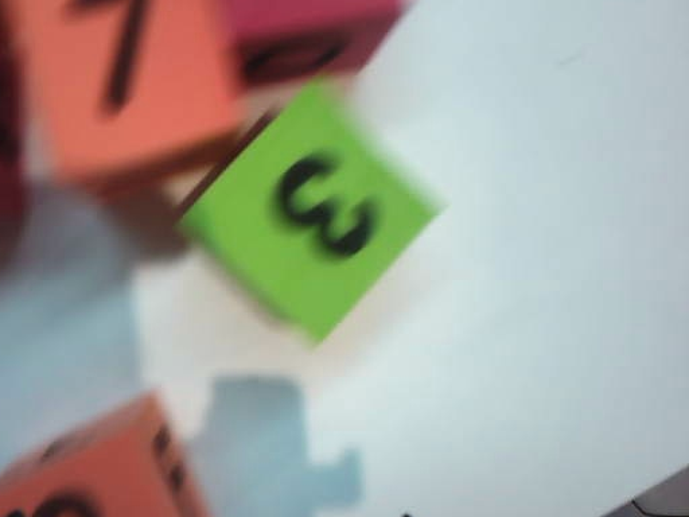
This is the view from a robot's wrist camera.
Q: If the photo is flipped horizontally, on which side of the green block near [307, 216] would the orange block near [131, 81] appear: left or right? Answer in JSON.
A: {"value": "right"}
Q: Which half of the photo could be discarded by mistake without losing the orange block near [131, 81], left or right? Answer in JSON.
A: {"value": "right"}
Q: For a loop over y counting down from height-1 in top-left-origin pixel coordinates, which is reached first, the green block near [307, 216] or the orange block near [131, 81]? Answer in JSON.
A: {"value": "the green block"}
